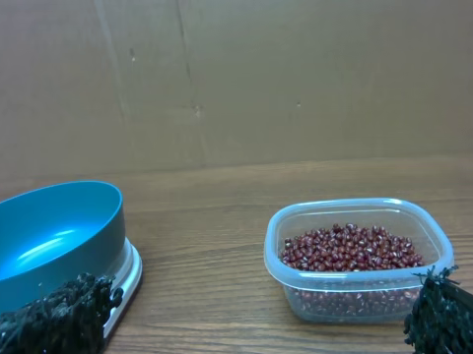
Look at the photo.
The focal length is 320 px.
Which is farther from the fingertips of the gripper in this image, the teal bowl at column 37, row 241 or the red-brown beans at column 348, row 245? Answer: the teal bowl
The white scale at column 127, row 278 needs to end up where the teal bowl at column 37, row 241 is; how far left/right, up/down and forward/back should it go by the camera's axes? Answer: left: 11.8 cm; up: 3.3 cm; forward: 3.0 cm
